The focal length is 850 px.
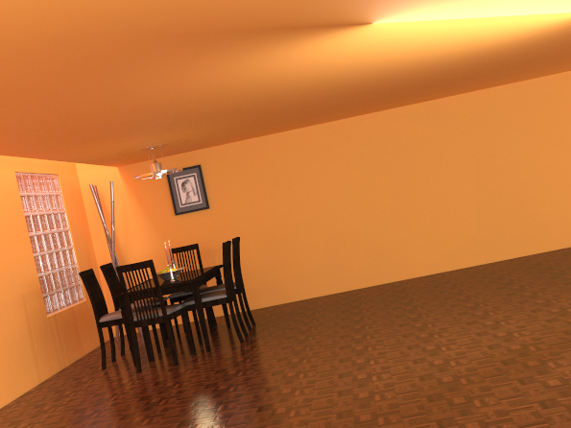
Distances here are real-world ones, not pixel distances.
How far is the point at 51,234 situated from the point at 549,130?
490 cm

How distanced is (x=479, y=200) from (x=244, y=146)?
2429mm

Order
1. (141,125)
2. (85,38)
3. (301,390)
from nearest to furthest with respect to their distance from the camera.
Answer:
1. (85,38)
2. (301,390)
3. (141,125)

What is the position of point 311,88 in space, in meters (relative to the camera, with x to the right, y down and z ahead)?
(0.17, -0.83, 5.68)

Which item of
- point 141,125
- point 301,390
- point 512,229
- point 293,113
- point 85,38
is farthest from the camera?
point 512,229

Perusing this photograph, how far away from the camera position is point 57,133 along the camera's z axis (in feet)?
17.5

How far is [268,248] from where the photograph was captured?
8686 mm

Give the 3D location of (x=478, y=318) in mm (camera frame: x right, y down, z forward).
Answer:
(1283, 692, 5623)

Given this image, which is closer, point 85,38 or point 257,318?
point 85,38

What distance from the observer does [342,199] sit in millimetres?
8621

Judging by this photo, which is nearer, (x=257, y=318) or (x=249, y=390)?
(x=249, y=390)

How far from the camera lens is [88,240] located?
8705 millimetres

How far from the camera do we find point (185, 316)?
6.58 metres

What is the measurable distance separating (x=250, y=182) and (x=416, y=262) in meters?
1.87

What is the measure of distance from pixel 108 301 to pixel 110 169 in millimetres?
1370

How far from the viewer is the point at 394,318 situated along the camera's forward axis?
6.33m

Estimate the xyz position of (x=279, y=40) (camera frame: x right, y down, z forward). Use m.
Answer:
(-0.02, -0.76, 3.79)

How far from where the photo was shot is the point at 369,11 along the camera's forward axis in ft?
11.7

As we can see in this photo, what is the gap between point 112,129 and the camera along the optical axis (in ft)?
18.5

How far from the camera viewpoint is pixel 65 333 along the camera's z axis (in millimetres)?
7498

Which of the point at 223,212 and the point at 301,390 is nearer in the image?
the point at 301,390

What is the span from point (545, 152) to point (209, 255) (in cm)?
353

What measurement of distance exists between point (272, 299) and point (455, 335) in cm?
369
